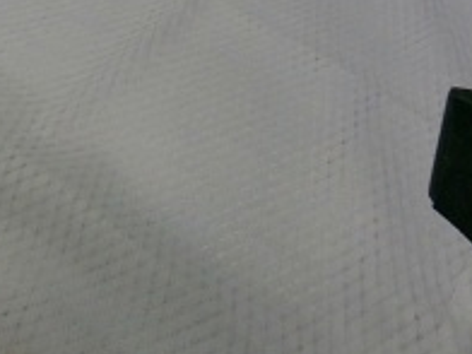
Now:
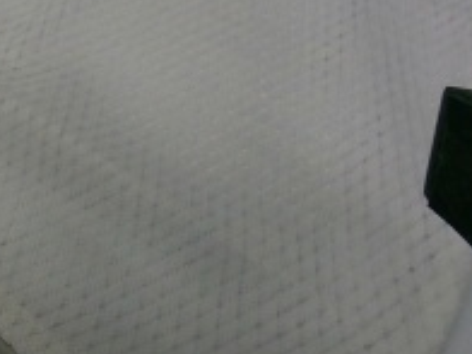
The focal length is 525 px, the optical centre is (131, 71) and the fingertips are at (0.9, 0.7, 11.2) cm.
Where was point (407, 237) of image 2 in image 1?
[401, 336]
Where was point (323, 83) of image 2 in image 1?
[326, 184]
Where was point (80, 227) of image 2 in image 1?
[97, 298]
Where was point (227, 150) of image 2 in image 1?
[236, 238]
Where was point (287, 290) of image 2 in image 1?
out of view
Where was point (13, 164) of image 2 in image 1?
[40, 234]
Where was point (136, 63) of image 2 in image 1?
[157, 150]
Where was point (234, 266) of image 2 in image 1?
[238, 349]
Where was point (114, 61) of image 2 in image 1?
[137, 146]
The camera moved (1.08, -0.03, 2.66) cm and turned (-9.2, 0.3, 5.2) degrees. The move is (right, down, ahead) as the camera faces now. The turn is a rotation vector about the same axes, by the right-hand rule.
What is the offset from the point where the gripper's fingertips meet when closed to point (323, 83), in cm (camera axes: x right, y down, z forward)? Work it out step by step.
Match in image 1: (326, 184)
Lens distortion: small
With the camera's turn undone = (326, 184) rotated by (9.2, -0.3, -5.2) degrees = (325, 81)
Shift in x = 325 - 323 = 2 px, too small to triangulate
Depth by eye ≈ 21.8 cm
Right of the camera = (x - centre x) * depth / focal length = (323 - 131) * 21.8 / 525 = 8.0 cm
Down from the camera = (y - centre y) * depth / focal length = (83 - 71) * 21.8 / 525 = 0.5 cm
From the fingertips = (right, down, depth) - fingertips = (8.0, 0.5, 21.8) - (0.9, 0.7, 11.2) = (7.1, -0.2, 10.6) cm
Would closing now pinch that exact spot? no
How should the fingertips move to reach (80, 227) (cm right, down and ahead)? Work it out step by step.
Match in image 1: (97, 298)
Lens distortion: small
With the camera's turn undone = (97, 298) rotated by (9.2, -0.3, -5.2) degrees = (112, 206)
Shift in x = 112 - 80 = 32 px
Pixels from centre = 112 - 131 = -19 px
Depth = (focal length * move right - pixels from centre * move ahead) / shift = (525 * 1.08 - (-19) * 2.66) / 32 = (567 - (-50.54)) / 32 = 617.54 / 32 = 19.3 cm
Right of the camera = (x - centre x) * depth / focal length = (80 - 131) * 19.3 / 525 = -1.9 cm
Down from the camera = (y - centre y) * depth / focal length = (227 - 71) * 19.3 / 525 = 5.7 cm
From the fingertips = (right, down, depth) - fingertips = (-1.9, 5.7, 19.3) - (0.9, 0.7, 11.2) = (-2.8, 5.0, 8.1) cm
Would closing now pinch that exact spot? no
